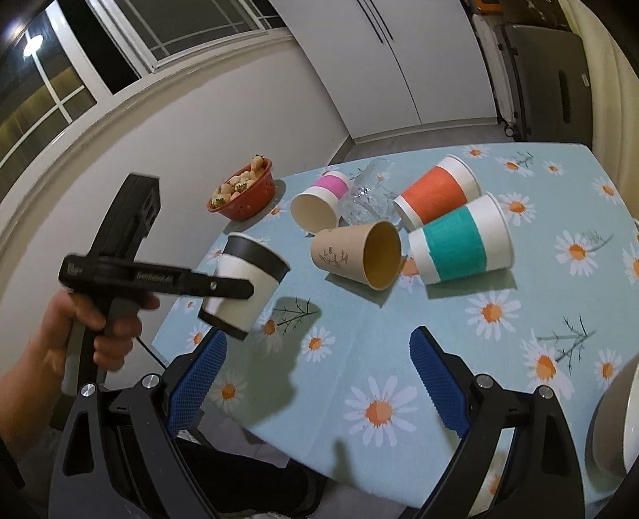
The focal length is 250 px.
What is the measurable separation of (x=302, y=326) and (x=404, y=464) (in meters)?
0.189

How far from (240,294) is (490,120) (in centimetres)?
166.2

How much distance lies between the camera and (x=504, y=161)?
28.9 centimetres

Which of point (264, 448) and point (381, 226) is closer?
point (381, 226)

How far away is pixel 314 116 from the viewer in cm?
133.0

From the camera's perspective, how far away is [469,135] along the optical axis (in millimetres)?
1128

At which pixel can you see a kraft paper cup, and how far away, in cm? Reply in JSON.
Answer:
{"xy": [356, 253], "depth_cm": 23.3}

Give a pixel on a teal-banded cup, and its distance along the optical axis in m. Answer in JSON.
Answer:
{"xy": [461, 240], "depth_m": 0.186}

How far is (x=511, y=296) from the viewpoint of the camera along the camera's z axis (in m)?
0.182

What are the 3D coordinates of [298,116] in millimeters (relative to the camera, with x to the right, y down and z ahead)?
(-112, -795, 1219)

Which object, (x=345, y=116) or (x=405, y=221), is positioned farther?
(x=345, y=116)

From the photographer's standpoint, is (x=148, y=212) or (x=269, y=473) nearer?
(x=148, y=212)

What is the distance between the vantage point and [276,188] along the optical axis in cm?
59.4

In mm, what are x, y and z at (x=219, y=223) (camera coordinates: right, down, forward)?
(-374, -137, 879)

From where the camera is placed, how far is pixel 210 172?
82.8cm

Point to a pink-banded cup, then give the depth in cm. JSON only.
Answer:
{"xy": [321, 202], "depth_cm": 33.0}

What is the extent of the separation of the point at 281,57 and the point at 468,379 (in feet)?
5.187

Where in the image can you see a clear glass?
(366, 196)

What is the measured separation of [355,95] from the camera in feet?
4.396

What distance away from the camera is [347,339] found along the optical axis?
24.5 cm

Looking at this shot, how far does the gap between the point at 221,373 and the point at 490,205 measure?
0.361 meters

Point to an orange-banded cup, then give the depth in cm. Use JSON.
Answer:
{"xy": [437, 192], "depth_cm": 24.0}
